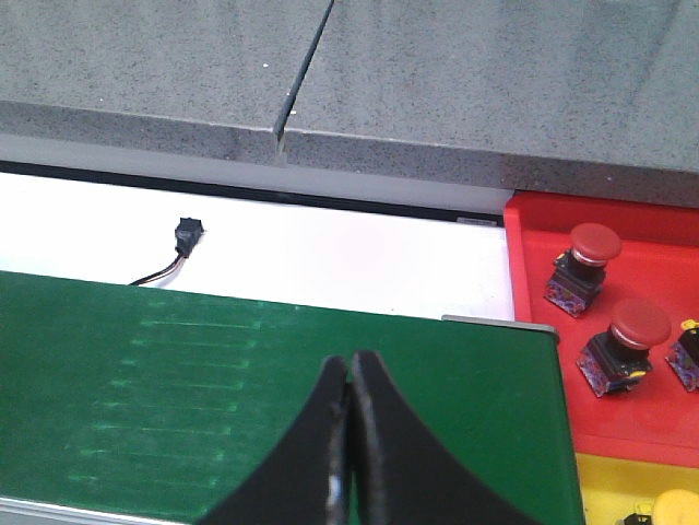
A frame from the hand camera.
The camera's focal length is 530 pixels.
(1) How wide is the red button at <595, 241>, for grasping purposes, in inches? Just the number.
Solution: 1.4
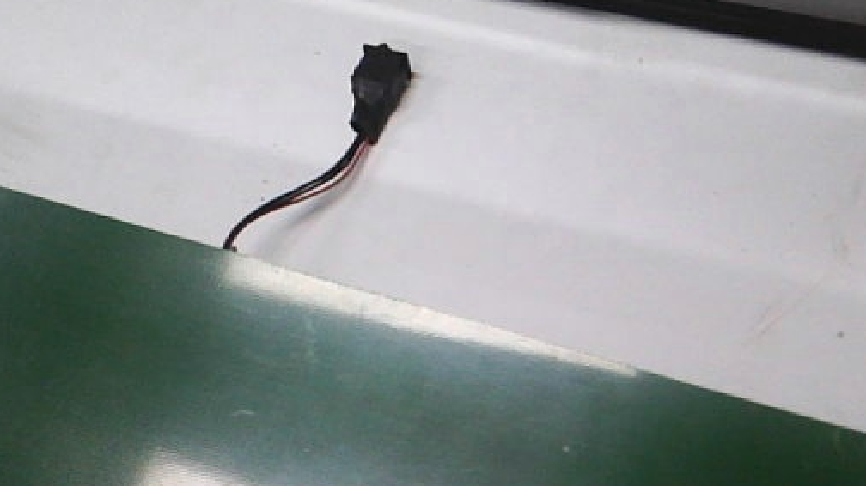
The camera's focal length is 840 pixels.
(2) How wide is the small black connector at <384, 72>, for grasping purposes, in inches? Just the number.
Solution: 0.9
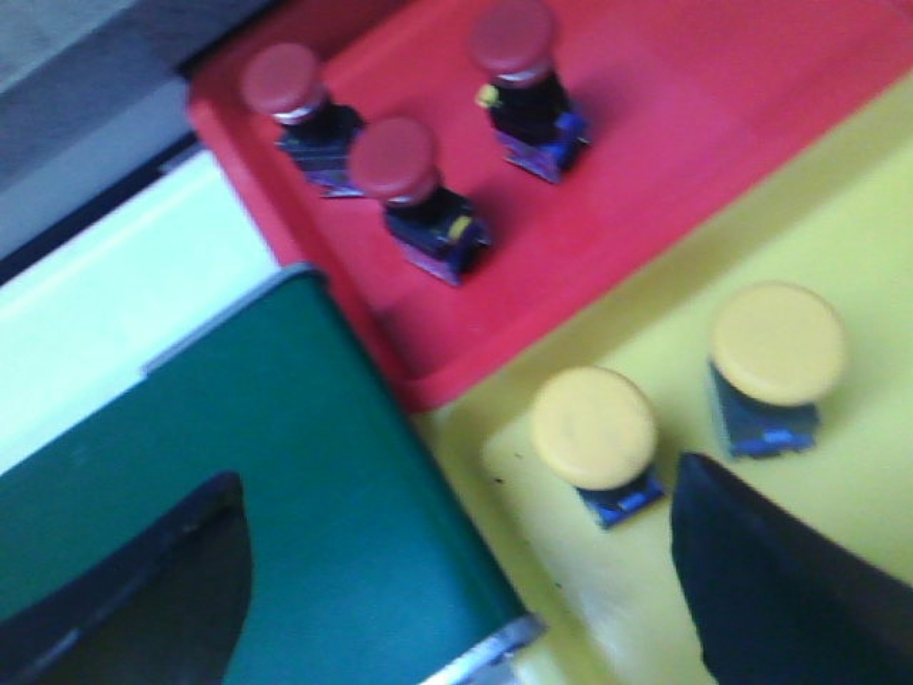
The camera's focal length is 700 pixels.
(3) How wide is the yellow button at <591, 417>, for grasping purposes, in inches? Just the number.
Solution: 1.4
